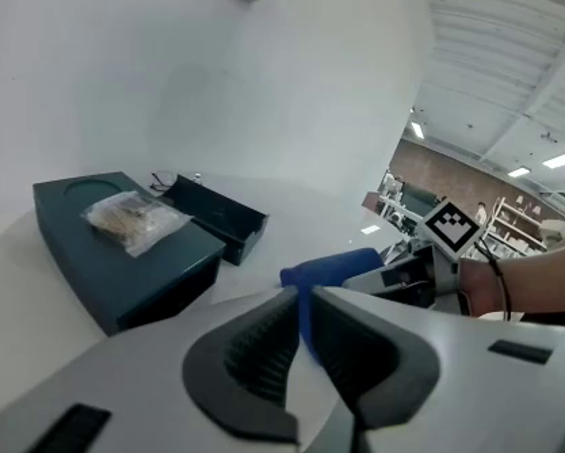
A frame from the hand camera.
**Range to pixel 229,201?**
16.8 inches

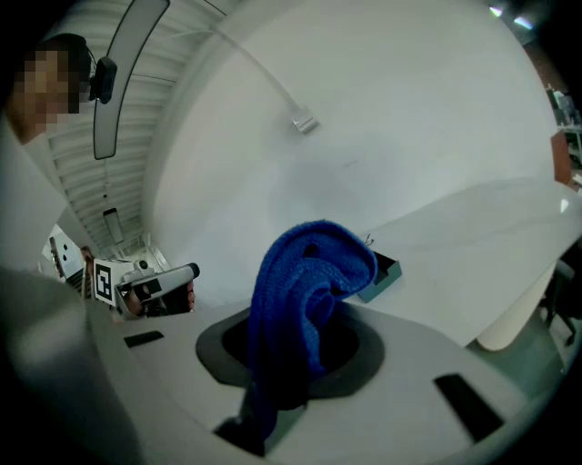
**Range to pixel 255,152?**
25.0 inches

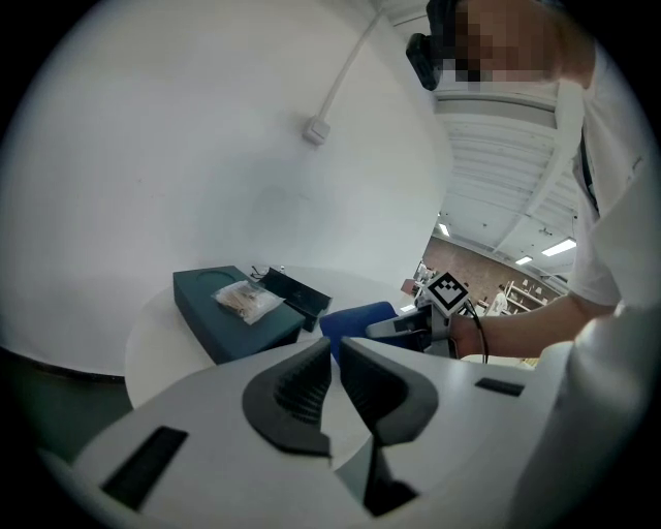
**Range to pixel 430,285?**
9.3 inches

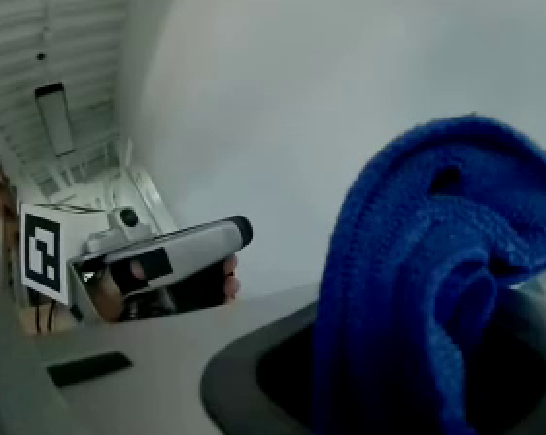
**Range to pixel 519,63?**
14.1 inches

